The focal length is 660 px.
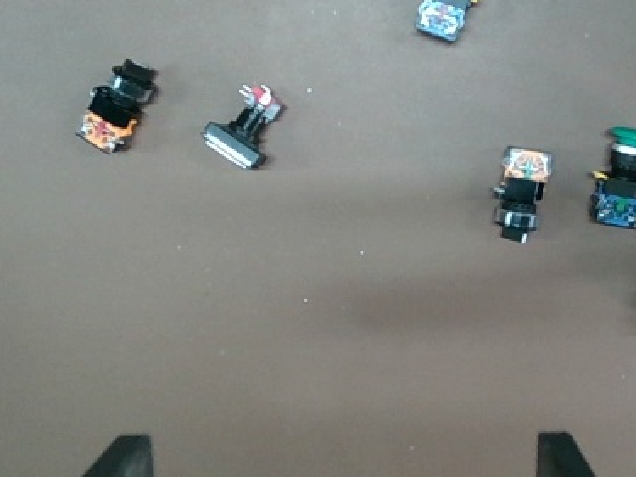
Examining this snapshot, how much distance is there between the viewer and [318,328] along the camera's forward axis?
0.604 m

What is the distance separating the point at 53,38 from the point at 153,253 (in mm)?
205

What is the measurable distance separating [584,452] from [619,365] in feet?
0.297

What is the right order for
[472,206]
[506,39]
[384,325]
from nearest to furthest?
1. [506,39]
2. [472,206]
3. [384,325]

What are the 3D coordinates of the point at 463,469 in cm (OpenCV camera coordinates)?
(13.8, 21.7, 61.2)

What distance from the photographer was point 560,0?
1.663ft

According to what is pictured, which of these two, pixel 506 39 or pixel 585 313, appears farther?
pixel 585 313

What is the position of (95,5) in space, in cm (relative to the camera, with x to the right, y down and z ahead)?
(-18.7, -19.8, 57.0)

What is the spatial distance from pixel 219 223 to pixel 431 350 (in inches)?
8.73

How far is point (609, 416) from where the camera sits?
0.578m

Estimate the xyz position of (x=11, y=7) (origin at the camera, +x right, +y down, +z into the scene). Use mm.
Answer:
(-262, -198, 582)

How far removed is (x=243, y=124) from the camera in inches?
21.74

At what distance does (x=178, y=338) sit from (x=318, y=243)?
0.161 m

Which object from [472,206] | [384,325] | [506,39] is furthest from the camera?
[384,325]

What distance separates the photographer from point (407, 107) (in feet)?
1.790

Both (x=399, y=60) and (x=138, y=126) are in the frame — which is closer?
(x=399, y=60)

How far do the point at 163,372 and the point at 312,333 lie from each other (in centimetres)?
14.9

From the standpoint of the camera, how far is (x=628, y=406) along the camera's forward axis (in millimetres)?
573

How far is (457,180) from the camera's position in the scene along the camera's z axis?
1.813ft

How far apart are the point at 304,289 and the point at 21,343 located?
280 millimetres

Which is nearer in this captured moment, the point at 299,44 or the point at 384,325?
the point at 299,44

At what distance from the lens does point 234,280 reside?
0.606 metres

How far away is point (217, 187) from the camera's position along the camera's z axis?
58.8 cm
